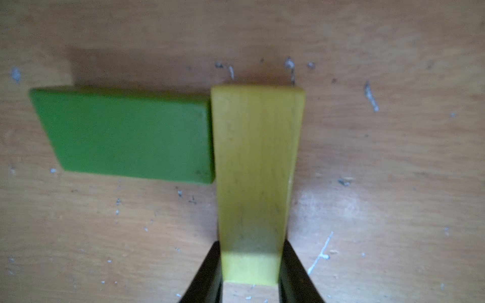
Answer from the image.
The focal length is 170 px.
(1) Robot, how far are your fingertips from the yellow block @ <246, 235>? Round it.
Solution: Measured from the fingertips, the yellow block @ <246, 235> is 3 cm away.
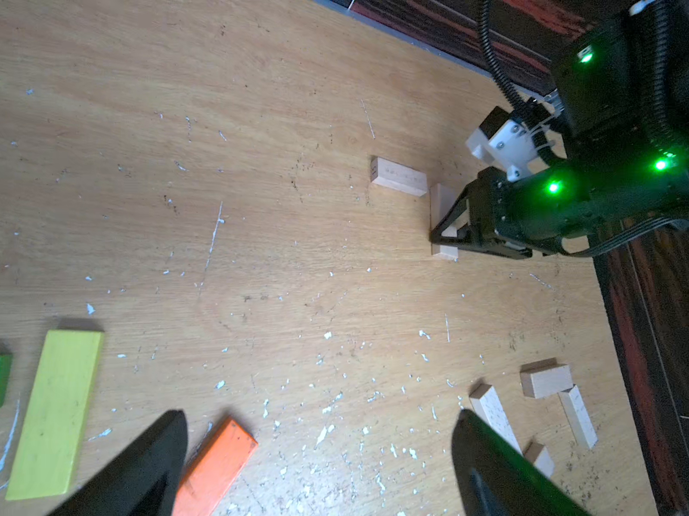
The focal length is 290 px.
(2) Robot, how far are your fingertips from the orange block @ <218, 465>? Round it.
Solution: Measured from the fingertips, the orange block @ <218, 465> is 16 cm away.
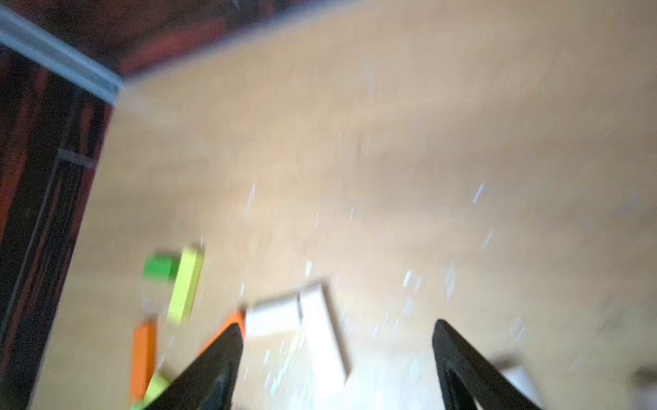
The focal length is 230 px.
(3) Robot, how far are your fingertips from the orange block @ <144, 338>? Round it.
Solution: Measured from the fingertips, the orange block @ <144, 338> is 38 cm away.
